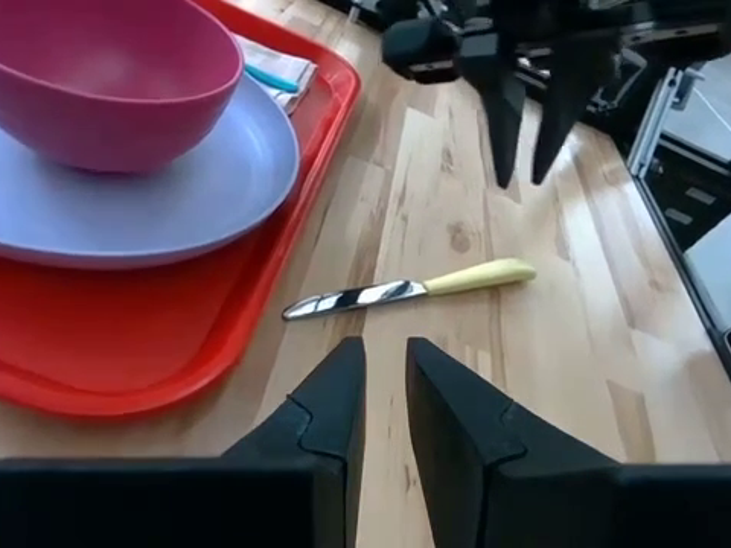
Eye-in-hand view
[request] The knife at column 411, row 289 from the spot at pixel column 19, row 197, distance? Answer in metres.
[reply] It comes to 0.240 m.
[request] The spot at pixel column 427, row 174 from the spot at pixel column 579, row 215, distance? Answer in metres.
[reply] It comes to 0.180 m.
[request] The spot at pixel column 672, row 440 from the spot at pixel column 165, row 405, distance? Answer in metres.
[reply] It comes to 0.327 m.
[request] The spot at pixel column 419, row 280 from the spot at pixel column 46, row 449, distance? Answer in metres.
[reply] It comes to 0.242 m.
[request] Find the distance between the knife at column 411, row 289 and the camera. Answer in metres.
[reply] Around 0.337 m.
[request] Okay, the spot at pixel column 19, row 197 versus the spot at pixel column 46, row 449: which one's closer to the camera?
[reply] Looks like the spot at pixel column 46, row 449.
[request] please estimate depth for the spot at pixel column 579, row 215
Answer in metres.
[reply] Looks like 0.524 m.
